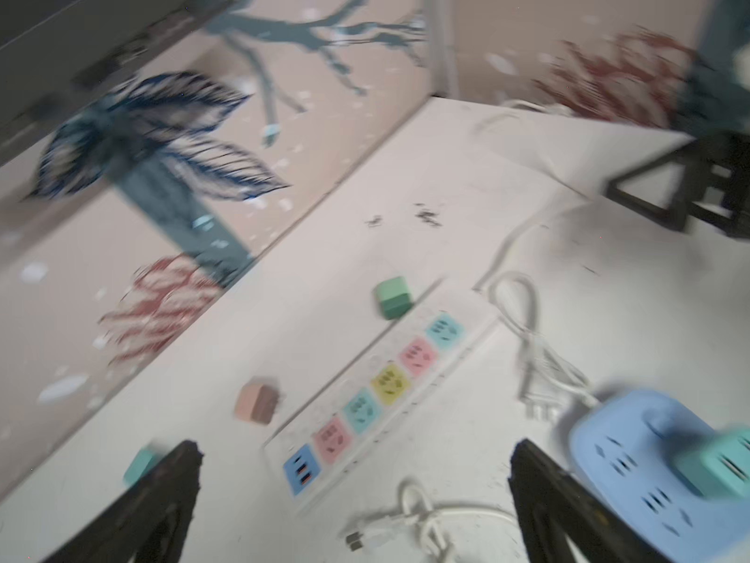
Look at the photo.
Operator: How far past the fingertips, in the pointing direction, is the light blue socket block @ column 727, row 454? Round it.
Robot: The forward offset of the light blue socket block @ column 727, row 454 from the gripper's fingertips along the gripper's pointing direction is 0.07 meters.
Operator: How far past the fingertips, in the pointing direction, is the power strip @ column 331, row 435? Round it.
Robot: The forward offset of the power strip @ column 331, row 435 from the gripper's fingertips along the gripper's pointing direction is 0.17 meters.
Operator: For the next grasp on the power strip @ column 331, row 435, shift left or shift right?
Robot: The power strip @ column 331, row 435 lies to the gripper's left.
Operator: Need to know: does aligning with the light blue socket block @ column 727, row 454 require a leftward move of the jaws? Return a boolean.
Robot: False
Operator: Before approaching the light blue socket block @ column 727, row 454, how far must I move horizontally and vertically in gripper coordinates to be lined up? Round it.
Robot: The in-plane displacement from the gripper axis to the light blue socket block @ column 727, row 454 amounts to 0.24 meters right and 0.10 meters down.
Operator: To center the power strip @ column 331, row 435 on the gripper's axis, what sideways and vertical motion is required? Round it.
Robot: To center the power strip @ column 331, row 435 on the tool axis, the gripper moves 0.02 meters left and 0.21 meters down.
